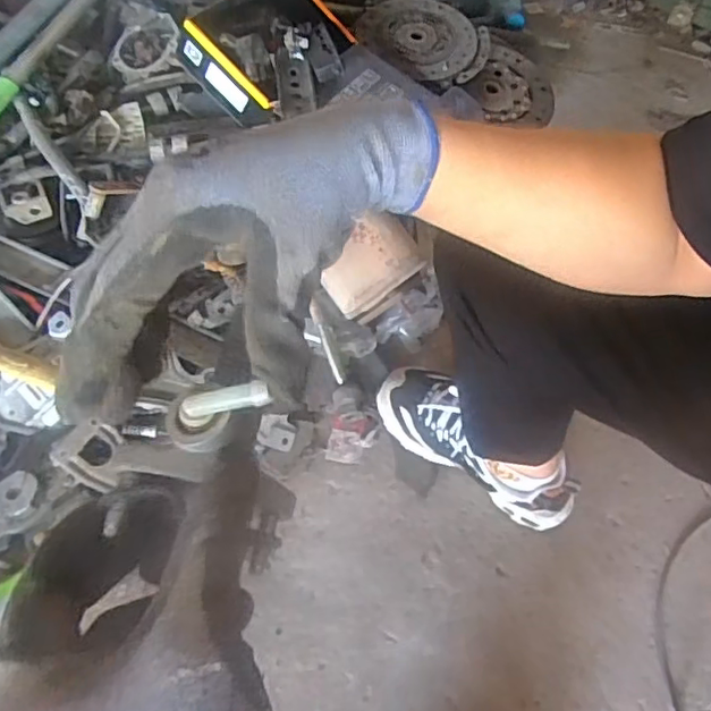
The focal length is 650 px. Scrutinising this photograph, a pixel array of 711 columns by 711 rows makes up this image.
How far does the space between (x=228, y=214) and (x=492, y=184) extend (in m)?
0.131

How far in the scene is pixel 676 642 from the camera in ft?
2.483

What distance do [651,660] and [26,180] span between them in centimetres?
96.4

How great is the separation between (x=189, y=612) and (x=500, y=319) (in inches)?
11.29

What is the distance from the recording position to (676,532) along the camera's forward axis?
0.803 m

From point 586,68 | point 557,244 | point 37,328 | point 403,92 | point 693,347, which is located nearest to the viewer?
point 557,244

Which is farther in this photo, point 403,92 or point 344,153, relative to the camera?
point 403,92

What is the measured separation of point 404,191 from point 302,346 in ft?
0.306

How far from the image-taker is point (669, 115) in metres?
1.137

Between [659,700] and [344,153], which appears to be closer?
[344,153]

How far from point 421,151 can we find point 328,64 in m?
0.683

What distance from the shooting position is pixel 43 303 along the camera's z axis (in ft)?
2.766

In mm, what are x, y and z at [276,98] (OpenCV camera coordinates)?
(-110, -371, 890)

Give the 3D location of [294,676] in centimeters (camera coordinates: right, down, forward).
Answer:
(-5.4, 31.7, 75.9)

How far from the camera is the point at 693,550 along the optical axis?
0.790 meters

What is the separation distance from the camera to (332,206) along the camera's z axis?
0.259 m

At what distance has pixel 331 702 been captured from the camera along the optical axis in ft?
2.444

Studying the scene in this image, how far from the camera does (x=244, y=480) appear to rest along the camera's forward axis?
0.861 ft

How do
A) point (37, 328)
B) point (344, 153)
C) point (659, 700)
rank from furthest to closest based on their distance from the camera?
point (37, 328)
point (659, 700)
point (344, 153)

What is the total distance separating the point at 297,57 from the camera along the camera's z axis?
0.887 metres

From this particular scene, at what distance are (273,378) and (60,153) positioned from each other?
0.793 meters

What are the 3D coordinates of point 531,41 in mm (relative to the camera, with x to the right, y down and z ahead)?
(345, -619, 1148)
